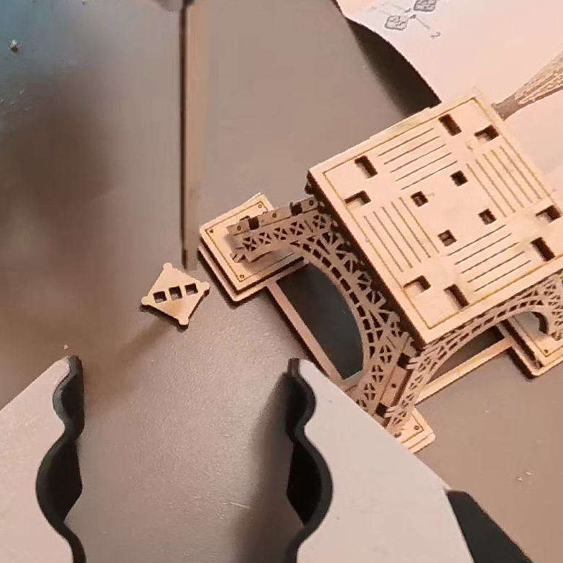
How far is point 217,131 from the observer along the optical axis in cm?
19.1

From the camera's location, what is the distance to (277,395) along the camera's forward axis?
0.154m

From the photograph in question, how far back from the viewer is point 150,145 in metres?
0.185

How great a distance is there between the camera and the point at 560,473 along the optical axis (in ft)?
0.516

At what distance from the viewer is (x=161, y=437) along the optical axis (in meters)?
0.142

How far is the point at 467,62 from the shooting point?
0.654 feet

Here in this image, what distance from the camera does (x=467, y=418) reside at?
16.0cm
